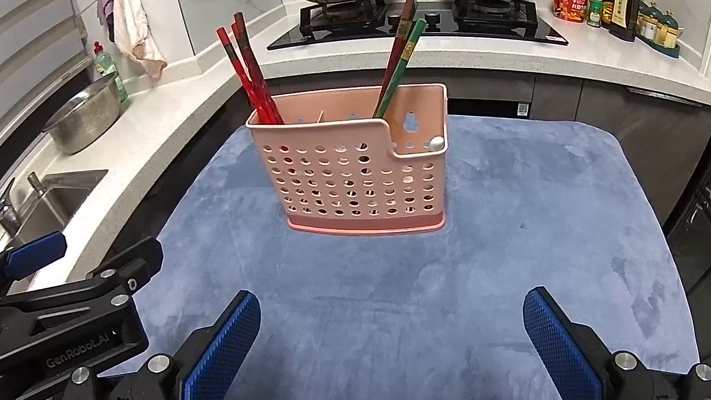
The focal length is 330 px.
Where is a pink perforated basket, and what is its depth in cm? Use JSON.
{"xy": [344, 171], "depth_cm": 30.3}
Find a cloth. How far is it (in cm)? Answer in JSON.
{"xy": [134, 40], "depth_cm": 53.7}
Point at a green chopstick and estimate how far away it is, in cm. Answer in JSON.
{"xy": [418, 28], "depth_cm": 23.9}
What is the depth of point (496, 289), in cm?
29.9
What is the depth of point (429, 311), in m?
0.29
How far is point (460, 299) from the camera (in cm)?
29.7
